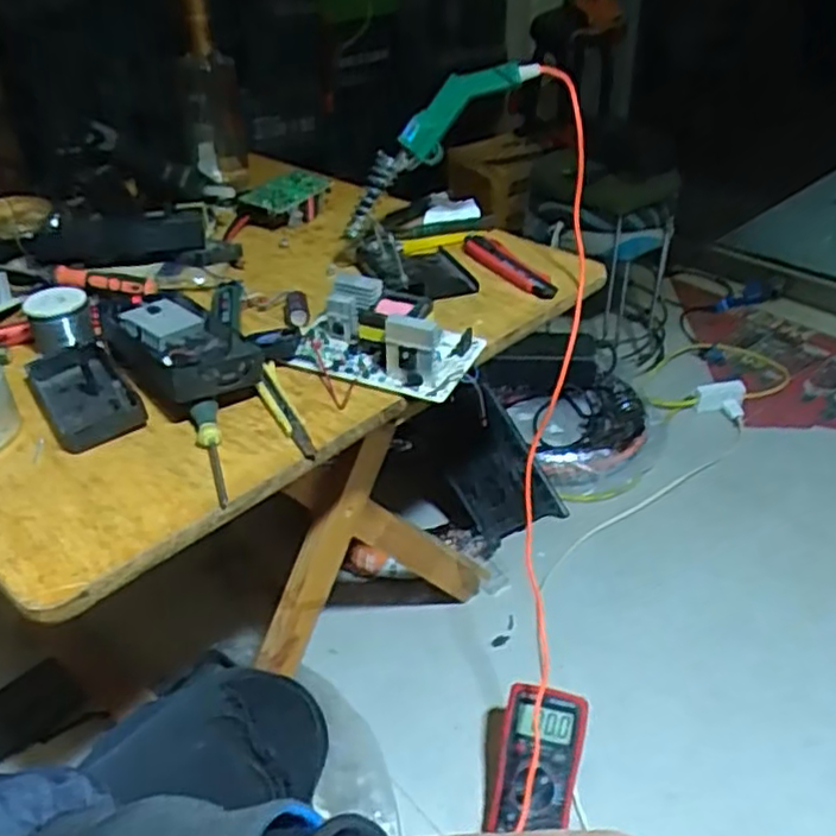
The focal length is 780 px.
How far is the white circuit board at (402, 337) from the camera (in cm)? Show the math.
Edges: (317, 317), (456, 385)
True span parallel to the image plane ≈ 14.1 cm
Span in pixels = √((456 − 317)² + (385 − 317)²) = 155 px
Distance from the camera = focal length × true span ÷ span in pixels = 780 × 14.1 ÷ 155 = 71.0 cm
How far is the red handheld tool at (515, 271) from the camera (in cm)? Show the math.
Edges: (465, 238), (555, 295)
True span parallel to the image plane ≈ 11.8 cm
Span in pixels = √((555 − 465)² + (295 − 238)²) = 107 px
Distance from the camera = focal length × true span ÷ span in pixels = 780 × 11.8 ÷ 107 = 86.0 cm
